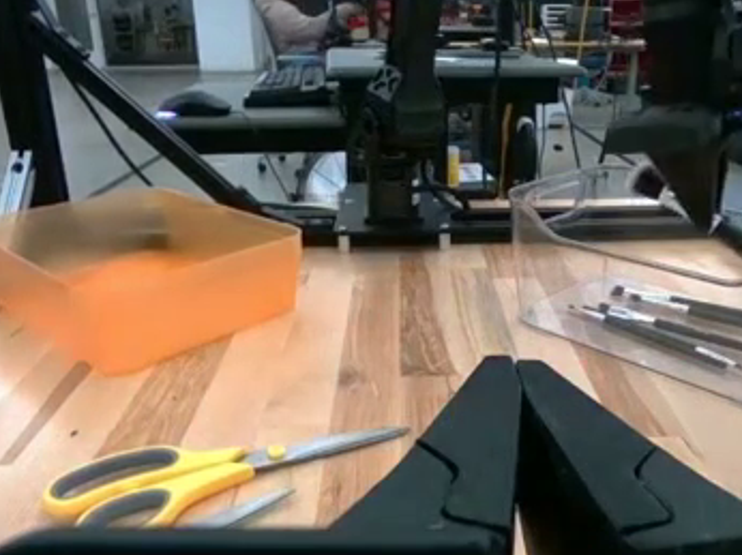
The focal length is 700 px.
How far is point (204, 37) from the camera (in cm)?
415.6
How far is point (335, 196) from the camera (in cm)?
91.5
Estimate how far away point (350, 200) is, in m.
0.810
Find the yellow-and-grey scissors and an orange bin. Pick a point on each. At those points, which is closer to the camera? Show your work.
Yellow-and-grey scissors: pixel (146, 481), depth: about 36.1 cm
Orange bin: pixel (153, 241), depth: about 72.3 cm
Comparison: 36.1 < 72.3
Answer: yellow-and-grey scissors
